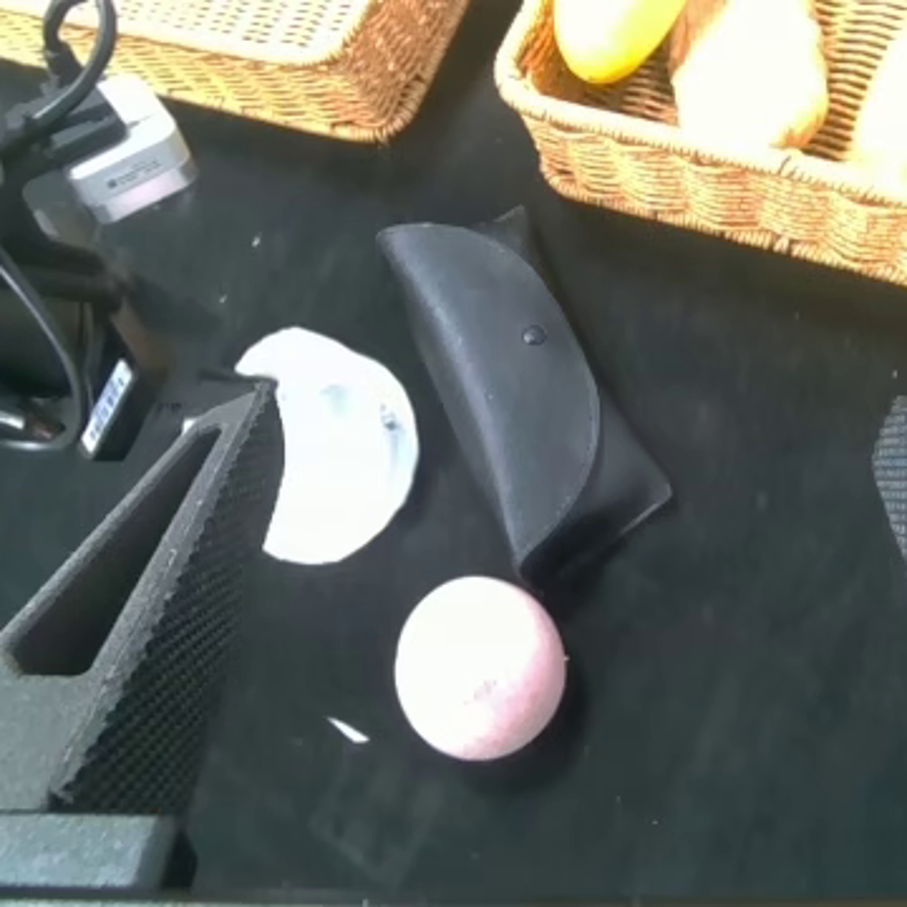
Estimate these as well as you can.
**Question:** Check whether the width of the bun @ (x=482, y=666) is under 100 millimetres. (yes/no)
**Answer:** Yes.

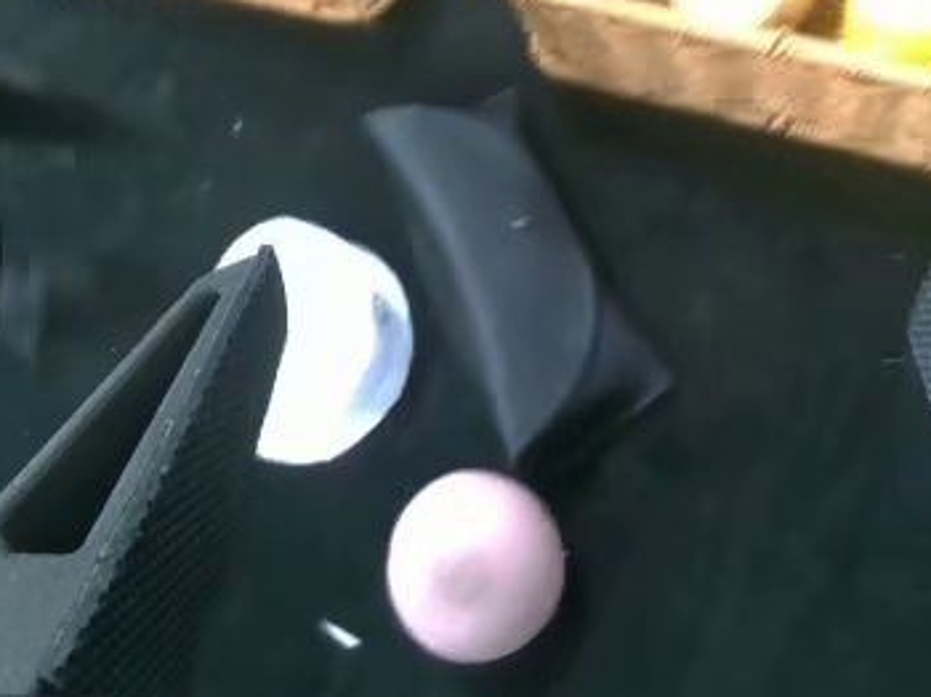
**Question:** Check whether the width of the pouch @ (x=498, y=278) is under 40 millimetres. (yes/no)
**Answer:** No.

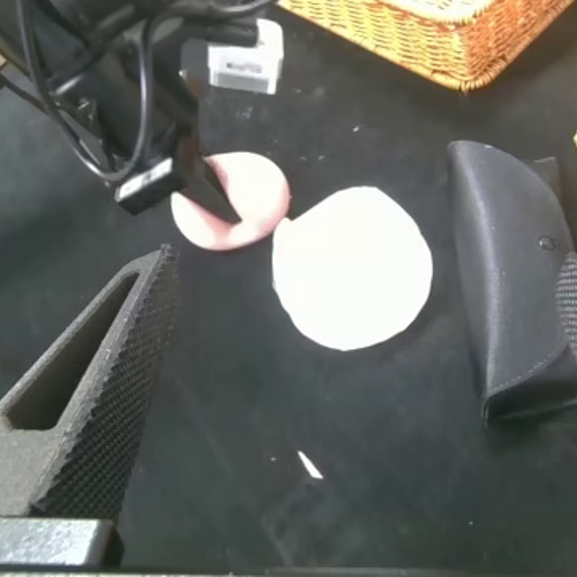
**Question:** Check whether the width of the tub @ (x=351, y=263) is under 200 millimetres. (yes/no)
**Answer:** Yes.

